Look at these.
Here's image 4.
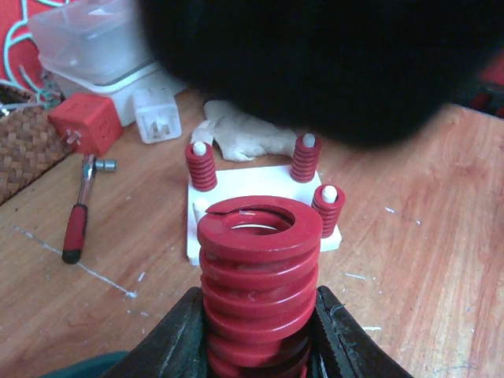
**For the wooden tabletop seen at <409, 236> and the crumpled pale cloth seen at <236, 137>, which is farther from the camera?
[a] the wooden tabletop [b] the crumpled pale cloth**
b

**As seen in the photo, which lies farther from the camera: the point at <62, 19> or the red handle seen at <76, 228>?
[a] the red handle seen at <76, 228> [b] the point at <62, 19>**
b

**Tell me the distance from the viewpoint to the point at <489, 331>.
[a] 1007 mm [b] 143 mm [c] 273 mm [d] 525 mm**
c

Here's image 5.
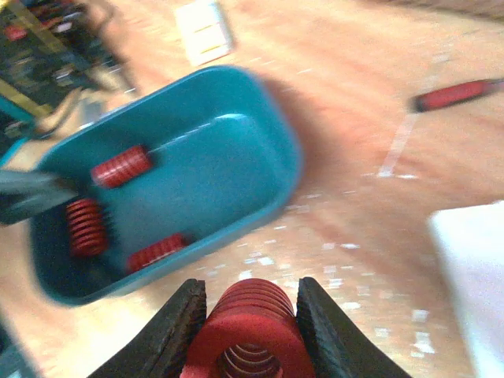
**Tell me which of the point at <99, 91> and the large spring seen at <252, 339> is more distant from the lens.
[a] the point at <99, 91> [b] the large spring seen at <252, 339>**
a

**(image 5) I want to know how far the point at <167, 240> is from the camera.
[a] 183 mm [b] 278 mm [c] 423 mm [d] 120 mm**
b

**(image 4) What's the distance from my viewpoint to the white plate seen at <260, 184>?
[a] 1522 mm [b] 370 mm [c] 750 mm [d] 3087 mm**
b

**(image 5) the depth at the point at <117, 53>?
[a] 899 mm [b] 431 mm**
b

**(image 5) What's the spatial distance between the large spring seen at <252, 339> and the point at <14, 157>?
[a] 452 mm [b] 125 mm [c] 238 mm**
a

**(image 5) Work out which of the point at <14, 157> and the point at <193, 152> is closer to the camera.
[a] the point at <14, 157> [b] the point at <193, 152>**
b

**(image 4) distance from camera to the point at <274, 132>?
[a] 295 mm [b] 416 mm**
b

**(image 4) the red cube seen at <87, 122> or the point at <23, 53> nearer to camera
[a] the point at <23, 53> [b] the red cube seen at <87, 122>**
b

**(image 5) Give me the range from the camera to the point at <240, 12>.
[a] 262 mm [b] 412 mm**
b

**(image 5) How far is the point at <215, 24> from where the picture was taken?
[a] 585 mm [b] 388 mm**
b

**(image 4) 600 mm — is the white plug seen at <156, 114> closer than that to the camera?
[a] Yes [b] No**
a

